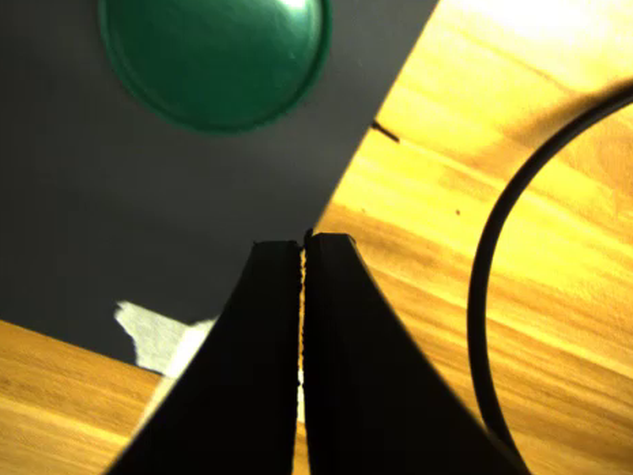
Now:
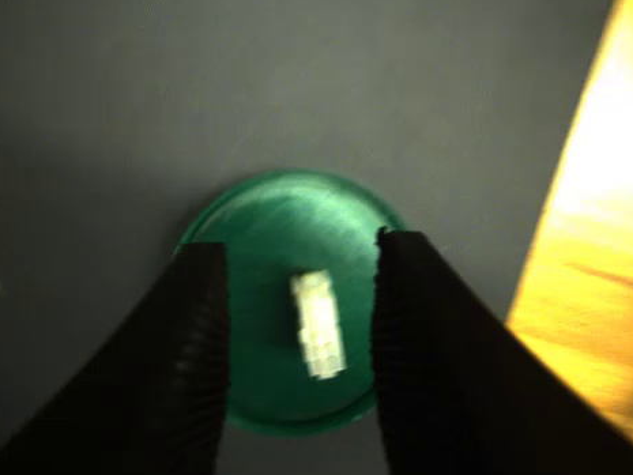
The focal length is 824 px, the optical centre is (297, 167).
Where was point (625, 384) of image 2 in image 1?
[473, 159]
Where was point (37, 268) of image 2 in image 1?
[58, 37]
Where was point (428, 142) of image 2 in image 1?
out of view
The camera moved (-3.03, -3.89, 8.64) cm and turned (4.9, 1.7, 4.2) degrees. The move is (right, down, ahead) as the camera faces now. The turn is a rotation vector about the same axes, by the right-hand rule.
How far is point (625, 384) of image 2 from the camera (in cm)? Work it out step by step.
In image 1: (473, 159)
Lens distortion: small
With the camera's turn undone = (473, 159) rotated by (-4.9, -1.7, -4.2) degrees = (449, 217)
Shift in x = 449 − 625 = -176 px
Pixels from centre = 449 − 297 = 152 px
Depth = (focal length × move right − pixels from centre × move ahead) / shift = (824 × (-3.03) − 152 × 8.64) / (-176) = (-2496.72 − 1313.28) / (-176) = -3810 / (-176) = 21.6 cm
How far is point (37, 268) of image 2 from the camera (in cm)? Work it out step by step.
In image 1: (58, 37)
Lens distortion: small
With the camera's turn undone = (58, 37) rotated by (-4.9, -1.7, -4.2) degrees = (27, 126)
Shift in y = 126 − 268 = -142 px
Pixels from centre = 126 − 167 = -41 px
Depth = (focal length × move down − pixels from centre × move ahead) / shift = (824 × (-3.89) − (-41) × 8.64) / (-142) = (-3205.36 − (-354.24)) / (-142) = -2851.12 / (-142) = 20.1 cm
